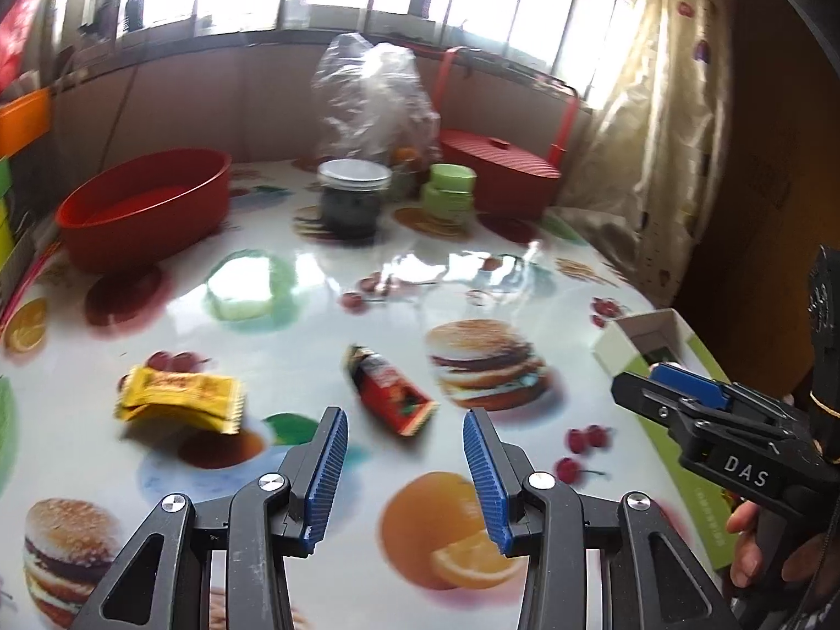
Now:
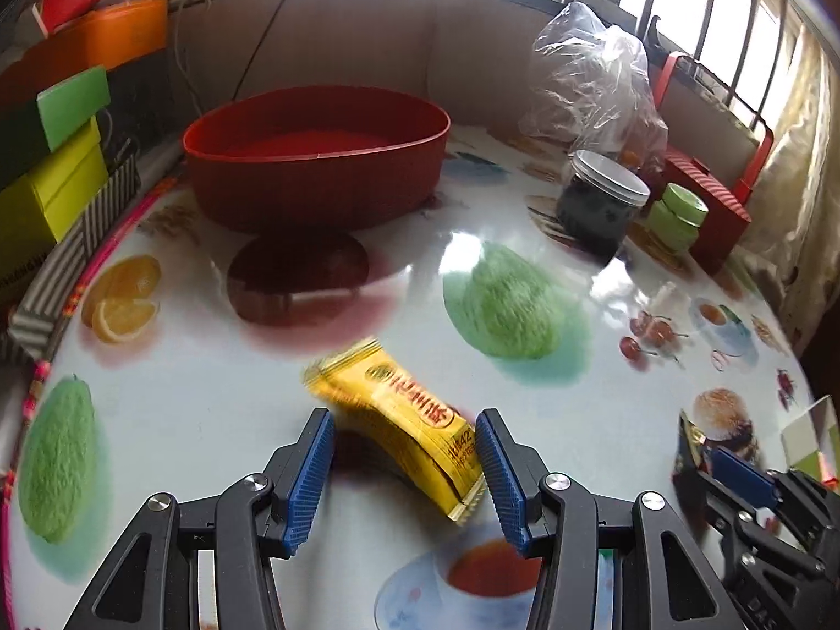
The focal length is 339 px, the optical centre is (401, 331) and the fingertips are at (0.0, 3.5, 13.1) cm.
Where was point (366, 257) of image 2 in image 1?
[161, 276]
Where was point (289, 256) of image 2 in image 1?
[120, 286]
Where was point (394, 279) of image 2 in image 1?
[179, 288]
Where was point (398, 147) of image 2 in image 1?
[184, 193]
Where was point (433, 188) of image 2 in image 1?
[221, 219]
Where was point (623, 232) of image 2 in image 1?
[380, 216]
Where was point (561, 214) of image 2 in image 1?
[322, 215]
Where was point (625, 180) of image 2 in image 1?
[360, 173]
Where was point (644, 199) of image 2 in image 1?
[381, 183]
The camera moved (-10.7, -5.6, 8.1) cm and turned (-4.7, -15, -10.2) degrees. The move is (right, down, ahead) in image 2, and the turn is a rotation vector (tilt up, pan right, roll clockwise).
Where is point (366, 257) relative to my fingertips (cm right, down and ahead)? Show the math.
Same point in image 1: (161, 276)
Lens distortion: too large to triangulate
Estimated depth ≈ 19.6 cm
Right of the camera = (x − centre x) × depth / focal length = (366 − 401) × 19.6 / 339 = -2.0 cm
Down from the camera = (y − centre y) × depth / focal length = (257 − 331) × 19.6 / 339 = -4.3 cm
Offset = (right, down, depth) − fingertips = (-2.0, -4.3, 19.6) − (0.0, 3.5, 13.1) = (-2.0, -7.8, 6.5) cm
Between the fingers? no
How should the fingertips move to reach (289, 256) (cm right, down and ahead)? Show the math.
Same point in image 1: (120, 286)
Lens distortion: too large to triangulate
Estimated depth ≈ 18.9 cm
Right of the camera ≈ -6.6 cm
Down from the camera ≈ -4.4 cm
Offset = (right, down, depth) − fingertips = (-6.6, -4.4, 18.9) − (0.0, 3.5, 13.1) = (-6.6, -7.9, 5.8) cm
Between the fingers? no
